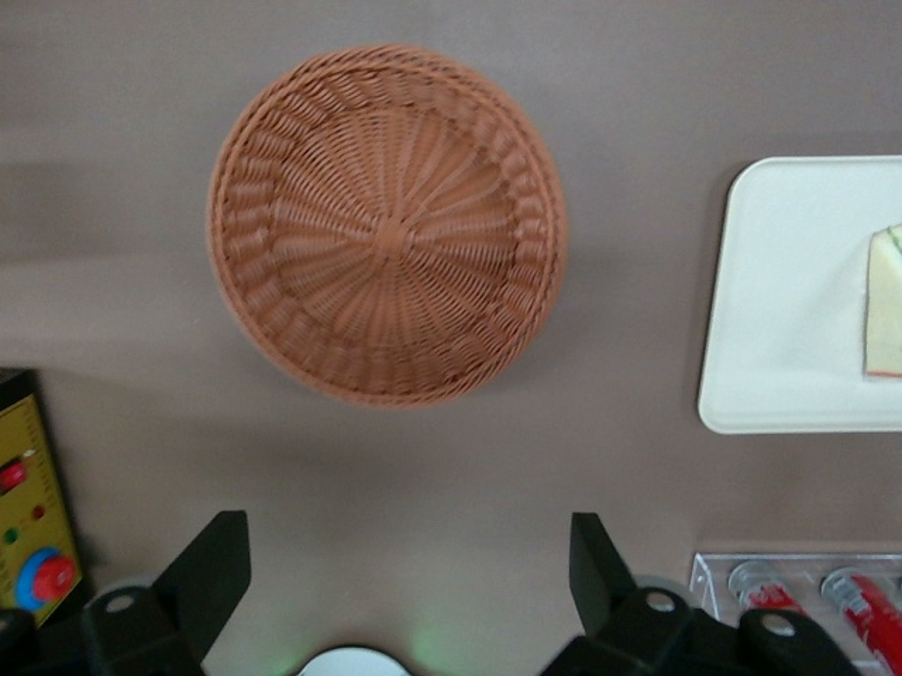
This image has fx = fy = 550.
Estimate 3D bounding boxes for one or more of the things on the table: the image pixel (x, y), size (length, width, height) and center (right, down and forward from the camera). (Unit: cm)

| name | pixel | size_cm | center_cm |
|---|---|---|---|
| brown wicker basket | [388, 226] | [28.0, 27.9, 6.2] | [-5.2, -8.4, 46.9] |

